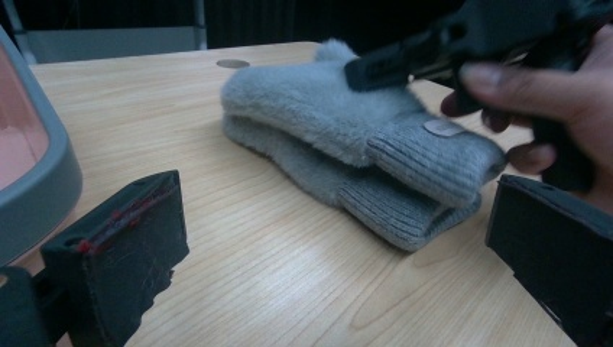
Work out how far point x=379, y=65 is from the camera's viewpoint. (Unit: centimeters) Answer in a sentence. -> The depth of point x=379, y=65 is 20.0 centimeters.
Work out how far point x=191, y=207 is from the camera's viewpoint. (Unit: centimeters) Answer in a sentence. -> The depth of point x=191, y=207 is 20.6 centimeters.
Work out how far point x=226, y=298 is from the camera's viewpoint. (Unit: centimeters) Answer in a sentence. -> The depth of point x=226, y=298 is 15.4 centimeters.
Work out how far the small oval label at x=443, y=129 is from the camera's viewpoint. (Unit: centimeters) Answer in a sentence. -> The depth of the small oval label at x=443, y=129 is 18.0 centimeters.
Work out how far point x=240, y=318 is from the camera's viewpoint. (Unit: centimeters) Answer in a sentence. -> The depth of point x=240, y=318 is 14.6 centimeters.
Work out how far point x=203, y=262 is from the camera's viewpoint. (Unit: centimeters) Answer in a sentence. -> The depth of point x=203, y=262 is 17.1 centimeters.
